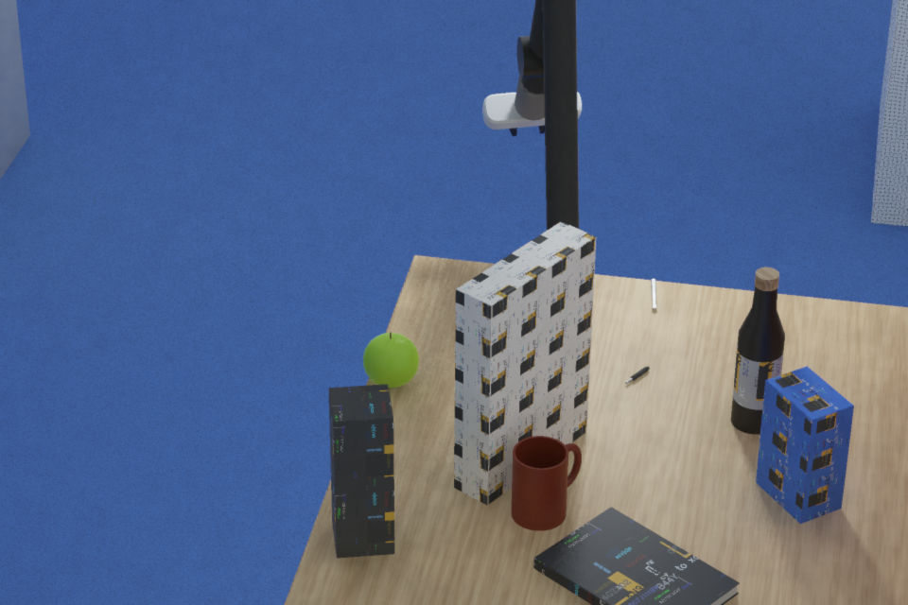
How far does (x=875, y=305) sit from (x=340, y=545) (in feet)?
3.030

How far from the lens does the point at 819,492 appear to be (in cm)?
295.4

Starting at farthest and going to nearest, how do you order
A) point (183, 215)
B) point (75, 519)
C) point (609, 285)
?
point (183, 215), point (75, 519), point (609, 285)

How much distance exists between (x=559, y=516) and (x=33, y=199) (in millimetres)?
2685

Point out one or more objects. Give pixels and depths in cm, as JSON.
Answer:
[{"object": "box", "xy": [362, 470], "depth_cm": 283.4}, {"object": "mug", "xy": [542, 481], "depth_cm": 290.9}]

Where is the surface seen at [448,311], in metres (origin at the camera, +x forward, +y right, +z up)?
(3.356, -0.007, -0.013)

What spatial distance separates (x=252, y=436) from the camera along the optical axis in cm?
463.2

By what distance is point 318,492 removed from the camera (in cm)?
448.6

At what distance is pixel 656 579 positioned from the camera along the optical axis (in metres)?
2.850

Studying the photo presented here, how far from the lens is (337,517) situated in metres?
2.869

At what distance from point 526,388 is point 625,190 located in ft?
8.206

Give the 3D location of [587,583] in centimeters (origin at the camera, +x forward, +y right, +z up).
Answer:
(284.3, 15.9, -33.5)

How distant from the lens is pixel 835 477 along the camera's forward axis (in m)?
2.955

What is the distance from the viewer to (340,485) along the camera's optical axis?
2843 millimetres

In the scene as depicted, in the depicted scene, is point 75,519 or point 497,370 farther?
point 75,519

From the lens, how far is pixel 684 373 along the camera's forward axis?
323.4 centimetres

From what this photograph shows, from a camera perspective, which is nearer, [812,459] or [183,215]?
[812,459]

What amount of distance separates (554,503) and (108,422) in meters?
1.909
